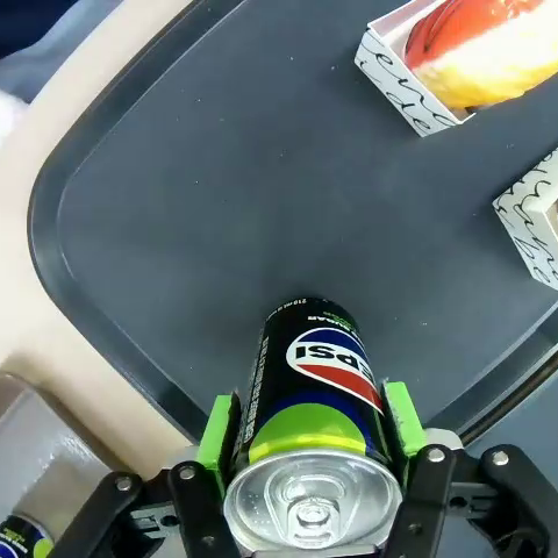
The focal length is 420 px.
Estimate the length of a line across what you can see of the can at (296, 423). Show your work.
True size ~ 4.0 cm
Endpoints: (241, 426), (381, 419)
Size in pixels = sqrt((381 - 241)**2 + (426 - 419)**2) = 140 px
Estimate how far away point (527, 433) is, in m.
0.232
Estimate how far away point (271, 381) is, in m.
0.128
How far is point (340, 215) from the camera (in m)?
0.199
